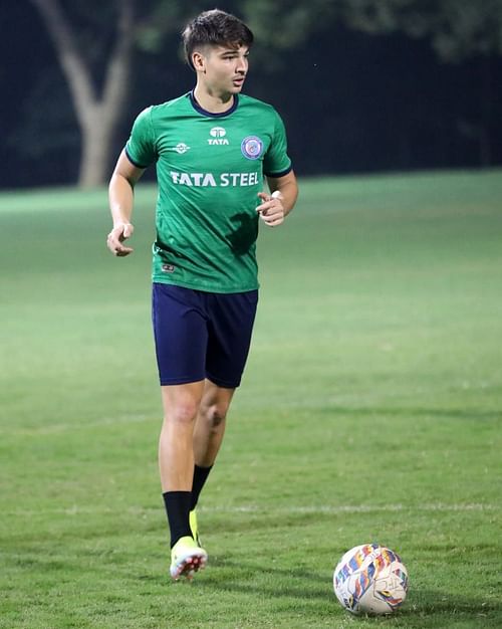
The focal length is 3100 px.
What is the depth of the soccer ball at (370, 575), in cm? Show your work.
Endpoints: (332, 579), (408, 579)
True size ~ 28.7 cm
Apparent size = 408 - 332 = 76 px
Depth = focal length * true size / apparent size = 3100 * 28.7 / 76 = 1170.7 cm
